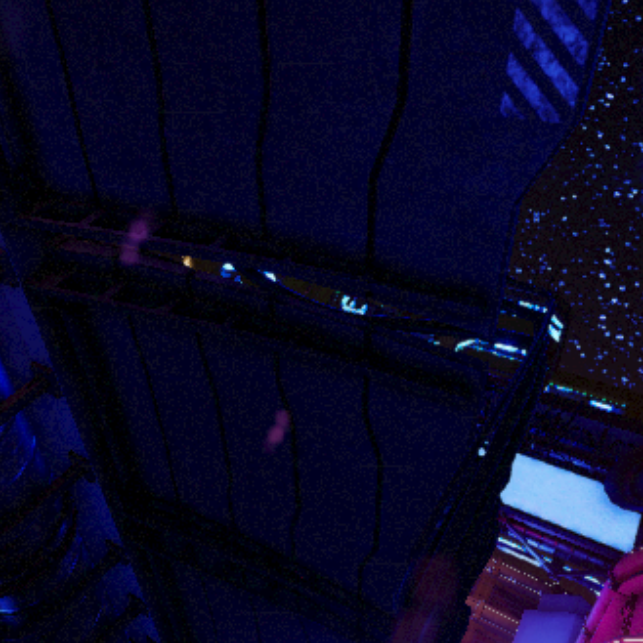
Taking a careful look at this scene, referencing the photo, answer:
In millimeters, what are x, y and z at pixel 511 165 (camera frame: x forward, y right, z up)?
(3529, 948, 806)

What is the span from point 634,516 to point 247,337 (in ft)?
119

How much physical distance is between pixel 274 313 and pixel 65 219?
2217 millimetres

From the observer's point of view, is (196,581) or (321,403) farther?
(196,581)

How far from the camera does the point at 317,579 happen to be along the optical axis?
7.26 meters

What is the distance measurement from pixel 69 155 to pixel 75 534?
5347mm

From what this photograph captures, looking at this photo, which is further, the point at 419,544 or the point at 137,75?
the point at 137,75

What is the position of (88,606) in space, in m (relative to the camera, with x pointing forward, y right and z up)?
(8.70, -3.48, -4.27)

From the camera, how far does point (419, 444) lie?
5.11 metres

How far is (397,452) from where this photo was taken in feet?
17.4

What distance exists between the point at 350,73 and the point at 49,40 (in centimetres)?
244

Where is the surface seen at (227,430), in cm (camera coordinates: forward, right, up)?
(648, -102, -117)

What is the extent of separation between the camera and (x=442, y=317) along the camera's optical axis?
4.31 meters

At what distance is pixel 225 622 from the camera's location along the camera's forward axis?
379 inches

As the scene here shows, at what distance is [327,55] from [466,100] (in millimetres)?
834

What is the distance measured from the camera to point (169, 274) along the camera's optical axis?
546 cm

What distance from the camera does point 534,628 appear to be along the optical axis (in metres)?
39.7

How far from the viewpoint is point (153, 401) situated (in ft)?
22.3

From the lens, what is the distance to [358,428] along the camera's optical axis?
5413mm

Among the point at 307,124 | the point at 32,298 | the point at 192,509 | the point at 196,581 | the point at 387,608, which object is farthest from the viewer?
the point at 196,581

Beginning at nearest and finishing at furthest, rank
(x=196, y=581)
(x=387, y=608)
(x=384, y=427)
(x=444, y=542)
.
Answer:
(x=444, y=542)
(x=384, y=427)
(x=387, y=608)
(x=196, y=581)

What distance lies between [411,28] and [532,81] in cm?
67
